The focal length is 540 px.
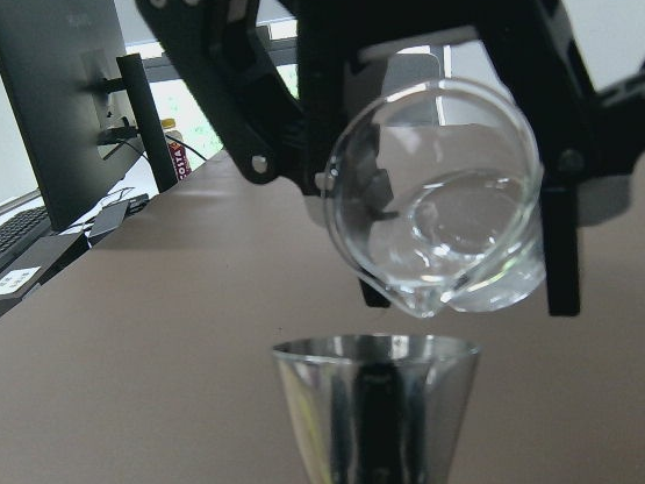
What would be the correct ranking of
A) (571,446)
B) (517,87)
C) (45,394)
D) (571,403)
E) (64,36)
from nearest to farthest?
(517,87) → (571,446) → (571,403) → (45,394) → (64,36)

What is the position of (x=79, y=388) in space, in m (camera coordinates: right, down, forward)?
(-0.213, 0.128, 0.473)

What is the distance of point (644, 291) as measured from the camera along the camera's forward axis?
0.477 metres

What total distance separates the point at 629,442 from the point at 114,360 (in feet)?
1.391

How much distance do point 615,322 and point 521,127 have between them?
391 mm

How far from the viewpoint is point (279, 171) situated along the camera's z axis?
15.0 centimetres

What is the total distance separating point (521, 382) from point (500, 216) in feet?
1.021

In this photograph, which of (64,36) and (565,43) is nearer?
(565,43)

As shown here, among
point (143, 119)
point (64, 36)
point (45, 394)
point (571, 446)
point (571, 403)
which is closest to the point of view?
point (571, 446)

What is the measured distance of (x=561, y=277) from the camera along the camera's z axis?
0.128m

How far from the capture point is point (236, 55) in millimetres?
149

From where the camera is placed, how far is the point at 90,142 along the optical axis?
0.886 m

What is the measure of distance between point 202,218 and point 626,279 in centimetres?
57.5

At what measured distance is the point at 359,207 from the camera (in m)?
0.136

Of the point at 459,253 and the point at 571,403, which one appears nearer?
the point at 459,253

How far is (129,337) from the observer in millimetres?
538

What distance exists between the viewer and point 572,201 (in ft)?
0.388

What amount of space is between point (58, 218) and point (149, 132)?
26.7 cm

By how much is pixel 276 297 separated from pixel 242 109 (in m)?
0.431

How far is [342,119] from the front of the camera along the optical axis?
0.131m

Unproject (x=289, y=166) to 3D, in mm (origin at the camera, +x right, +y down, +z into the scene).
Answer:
(-9, -21, 152)

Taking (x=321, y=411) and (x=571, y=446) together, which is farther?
(x=571, y=446)

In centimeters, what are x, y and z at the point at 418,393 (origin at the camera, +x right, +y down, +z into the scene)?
(2.2, 3.5, 12.4)
